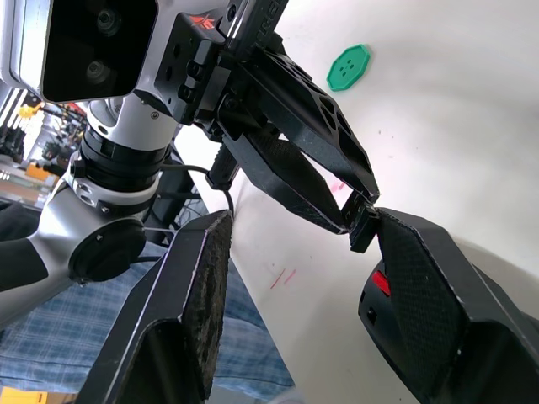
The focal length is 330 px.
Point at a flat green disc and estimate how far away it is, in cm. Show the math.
Pixel: (347, 66)
Endpoints: (329, 86), (367, 48)
Span in the image = √((367 − 329)² + (86 − 48)²) = 54 px
True span ≈ 4.7 cm
Distance from the camera = focal length × true span / span in the image = 330 × 4.7 / 54 = 28.7 cm
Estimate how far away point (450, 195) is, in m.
0.195
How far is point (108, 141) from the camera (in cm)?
21.2
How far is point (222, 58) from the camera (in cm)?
11.8
